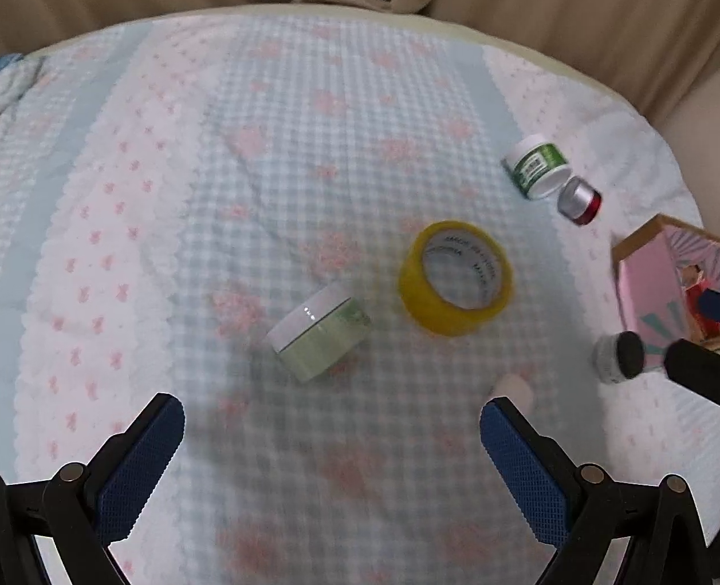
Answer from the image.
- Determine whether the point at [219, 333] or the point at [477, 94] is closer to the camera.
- the point at [219, 333]
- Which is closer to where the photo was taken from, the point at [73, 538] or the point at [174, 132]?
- the point at [73, 538]
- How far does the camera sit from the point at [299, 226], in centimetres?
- 32.2 cm
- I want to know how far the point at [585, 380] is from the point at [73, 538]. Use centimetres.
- 41.5 cm
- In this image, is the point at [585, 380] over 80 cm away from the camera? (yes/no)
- no
